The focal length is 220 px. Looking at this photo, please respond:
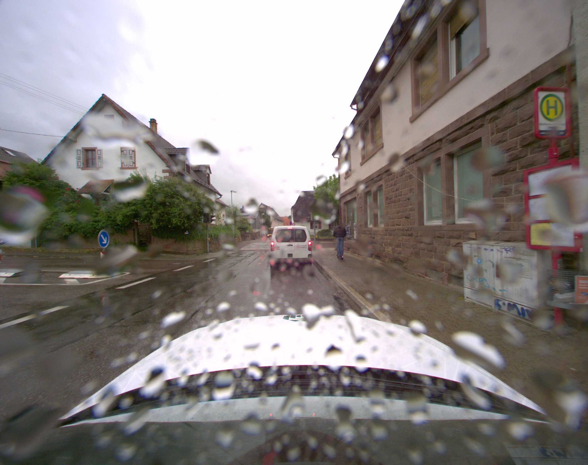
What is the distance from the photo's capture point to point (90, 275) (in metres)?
7.71

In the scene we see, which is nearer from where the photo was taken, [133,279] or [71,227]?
[133,279]

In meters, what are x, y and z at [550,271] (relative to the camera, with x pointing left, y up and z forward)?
(-3.20, -0.50, 2.79)

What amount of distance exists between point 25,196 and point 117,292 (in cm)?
1269

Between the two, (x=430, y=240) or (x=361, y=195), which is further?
(x=361, y=195)

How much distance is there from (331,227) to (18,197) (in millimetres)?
36584

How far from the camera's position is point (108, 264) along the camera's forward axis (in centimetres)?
813

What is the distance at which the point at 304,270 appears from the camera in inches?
347

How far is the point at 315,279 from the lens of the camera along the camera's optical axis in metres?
8.79

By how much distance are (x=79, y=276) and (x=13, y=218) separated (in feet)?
42.9

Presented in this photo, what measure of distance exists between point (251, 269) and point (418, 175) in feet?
22.2

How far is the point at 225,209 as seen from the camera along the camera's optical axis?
42007 mm

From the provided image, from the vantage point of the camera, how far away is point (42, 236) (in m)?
14.6

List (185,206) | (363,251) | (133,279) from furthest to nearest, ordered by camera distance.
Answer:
(185,206), (363,251), (133,279)

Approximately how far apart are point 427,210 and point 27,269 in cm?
1393

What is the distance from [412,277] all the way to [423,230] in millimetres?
1302

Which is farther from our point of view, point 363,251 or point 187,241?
point 187,241

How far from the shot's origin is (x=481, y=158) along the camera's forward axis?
418 cm

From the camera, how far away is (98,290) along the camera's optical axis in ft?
25.8

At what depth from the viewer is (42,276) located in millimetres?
7402

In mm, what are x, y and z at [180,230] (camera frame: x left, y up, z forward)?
(8296, 61, 15499)

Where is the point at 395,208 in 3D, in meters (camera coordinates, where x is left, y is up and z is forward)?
(-3.35, 0.76, 7.59)

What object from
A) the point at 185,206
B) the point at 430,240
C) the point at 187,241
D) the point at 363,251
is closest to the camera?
the point at 430,240
